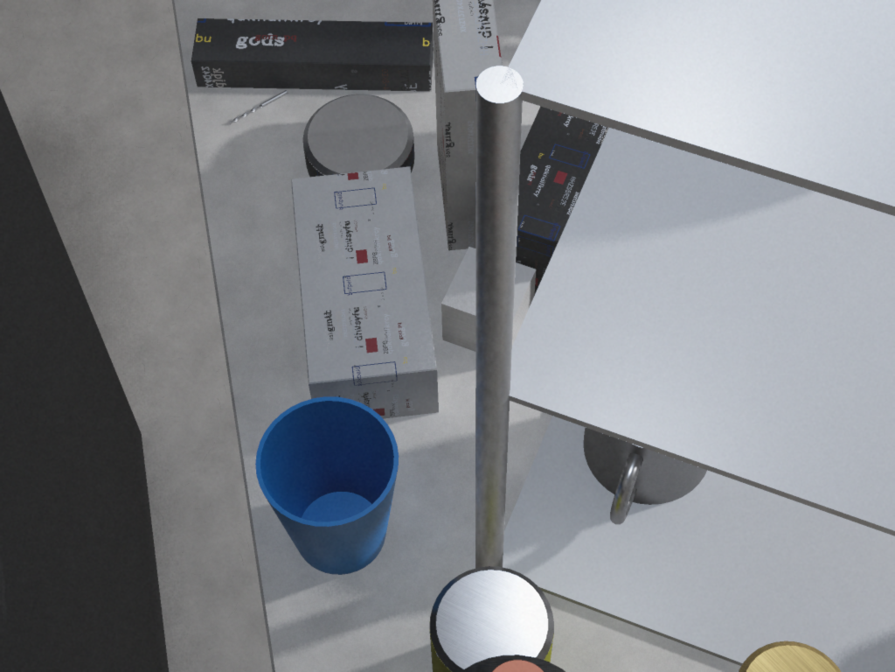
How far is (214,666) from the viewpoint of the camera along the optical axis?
2.004 metres

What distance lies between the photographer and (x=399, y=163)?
119.5cm

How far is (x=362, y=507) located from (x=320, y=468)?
4.5cm

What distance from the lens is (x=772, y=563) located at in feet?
3.471

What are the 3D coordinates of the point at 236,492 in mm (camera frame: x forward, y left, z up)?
(2125, 285, -210)

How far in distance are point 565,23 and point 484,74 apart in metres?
0.042

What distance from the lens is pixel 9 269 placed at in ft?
4.586

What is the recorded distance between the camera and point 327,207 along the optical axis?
44.74 inches

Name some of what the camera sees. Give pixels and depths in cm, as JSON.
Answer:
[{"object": "box", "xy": [364, 291], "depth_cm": 110.1}, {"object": "cup", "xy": [330, 480], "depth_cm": 107.8}]

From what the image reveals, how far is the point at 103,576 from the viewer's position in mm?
1615

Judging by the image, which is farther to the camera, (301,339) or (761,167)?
(301,339)

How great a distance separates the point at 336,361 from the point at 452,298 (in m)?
0.098

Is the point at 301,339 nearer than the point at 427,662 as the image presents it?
No

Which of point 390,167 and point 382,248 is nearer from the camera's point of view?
point 382,248

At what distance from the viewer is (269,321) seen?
116.5cm

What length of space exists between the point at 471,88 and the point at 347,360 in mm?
201

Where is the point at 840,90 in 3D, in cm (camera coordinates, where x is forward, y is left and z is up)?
(61.4, -15.3, 9.6)

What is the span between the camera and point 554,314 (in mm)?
862
